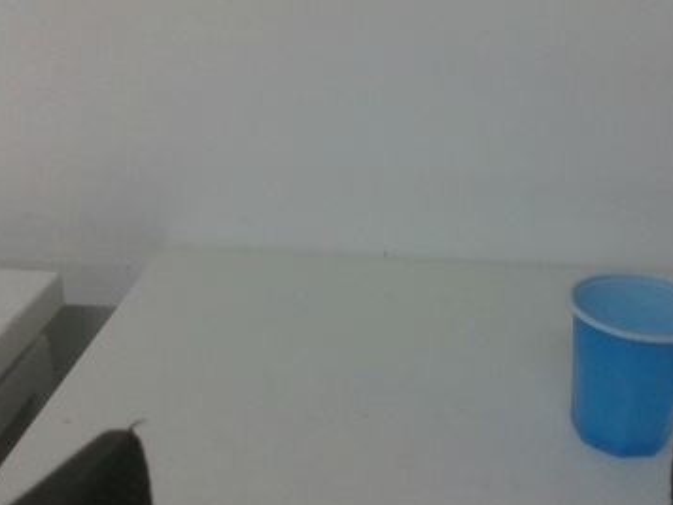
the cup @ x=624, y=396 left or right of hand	Right.
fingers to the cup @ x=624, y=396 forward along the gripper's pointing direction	0.258 meters.
